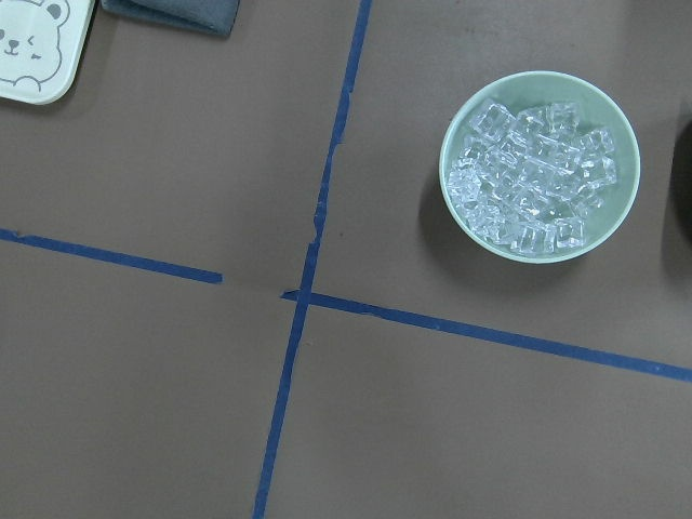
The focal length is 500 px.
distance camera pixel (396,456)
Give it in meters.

0.404 m

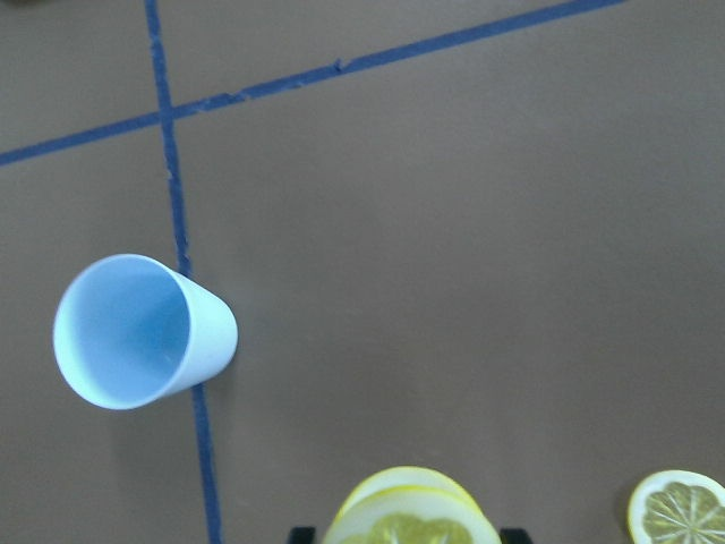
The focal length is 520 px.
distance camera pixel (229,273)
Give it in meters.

0.349 m

